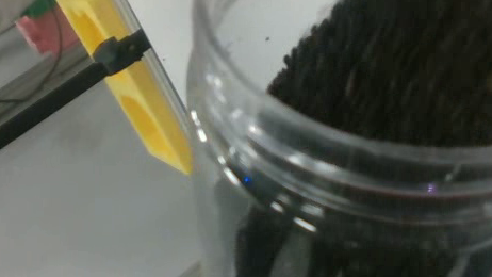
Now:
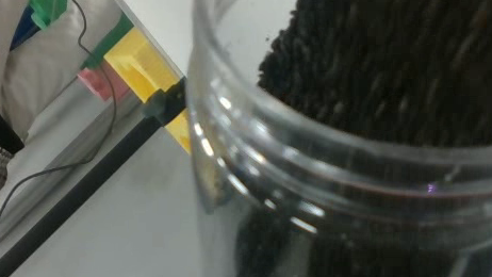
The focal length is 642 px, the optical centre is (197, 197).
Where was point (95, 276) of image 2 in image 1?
[6, 227]
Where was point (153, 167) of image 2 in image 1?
[83, 128]
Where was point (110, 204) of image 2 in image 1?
[32, 157]
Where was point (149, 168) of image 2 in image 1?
[78, 128]
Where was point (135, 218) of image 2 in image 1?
[57, 176]
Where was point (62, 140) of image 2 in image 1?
out of view
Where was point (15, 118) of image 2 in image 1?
out of view
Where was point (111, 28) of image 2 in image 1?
out of view
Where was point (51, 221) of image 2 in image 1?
out of view
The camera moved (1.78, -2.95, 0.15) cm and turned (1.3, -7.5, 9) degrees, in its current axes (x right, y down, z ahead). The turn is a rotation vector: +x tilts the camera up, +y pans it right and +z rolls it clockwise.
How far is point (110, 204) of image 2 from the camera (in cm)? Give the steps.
Match in image 1: (32, 157)
Lens distortion: small
Corrected for the turn = (32, 157) rotated by (-1.3, 7.5, -9) degrees = (116, 192)
Parallax in y = 192 - 204 = -12 px
Pixels from centre = 192 - 197 = -5 px
Depth = (focal length * move down - pixels from centre * move ahead) / parallax = (642 * (-2.95) - (-5) * 0.15) / (-12) = (-1893.9 - (-0.75)) / (-12) = -1893.15 / (-12) = 157.8 cm
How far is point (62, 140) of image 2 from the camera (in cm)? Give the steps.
Match in image 1: out of view, so can't triangulate
Depth ≈ 219.6 cm
